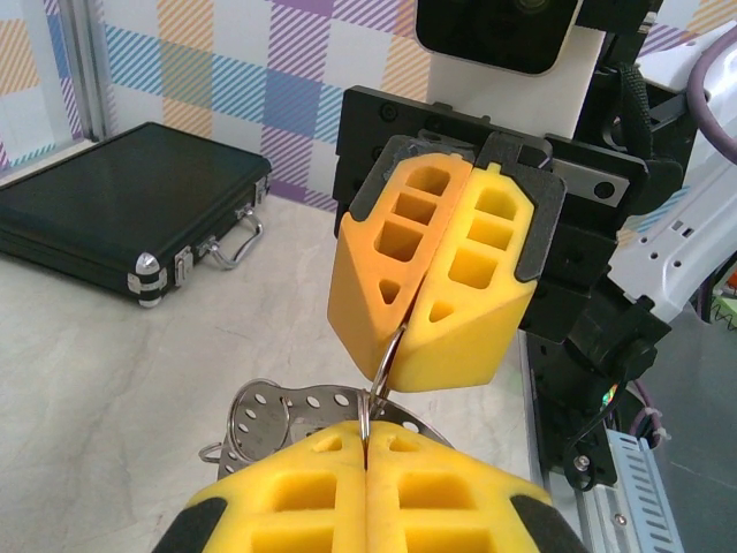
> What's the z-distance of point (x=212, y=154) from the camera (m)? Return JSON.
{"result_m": 0.632}
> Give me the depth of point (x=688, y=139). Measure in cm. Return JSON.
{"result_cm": 24.0}
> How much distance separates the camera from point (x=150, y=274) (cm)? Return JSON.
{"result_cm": 43.6}
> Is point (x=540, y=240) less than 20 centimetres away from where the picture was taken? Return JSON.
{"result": true}
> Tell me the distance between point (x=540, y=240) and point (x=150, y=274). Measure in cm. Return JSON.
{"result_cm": 40.8}
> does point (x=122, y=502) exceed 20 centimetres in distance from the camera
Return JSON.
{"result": true}
